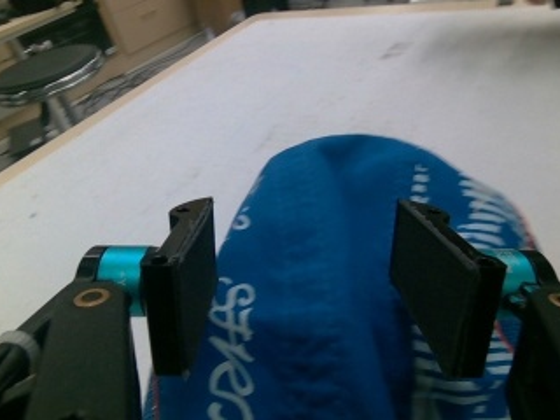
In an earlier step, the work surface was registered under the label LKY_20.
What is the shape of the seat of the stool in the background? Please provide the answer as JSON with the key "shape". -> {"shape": "round"}
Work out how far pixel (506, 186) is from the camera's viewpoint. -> around 25.0 cm
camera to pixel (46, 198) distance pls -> around 34.6 cm
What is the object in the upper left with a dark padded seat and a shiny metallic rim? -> A stool
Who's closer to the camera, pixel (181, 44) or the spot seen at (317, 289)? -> the spot seen at (317, 289)
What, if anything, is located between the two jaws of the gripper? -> Blue fabric with white markings
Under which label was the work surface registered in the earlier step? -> LKY_20
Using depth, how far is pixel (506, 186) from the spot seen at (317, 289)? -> around 21.4 cm
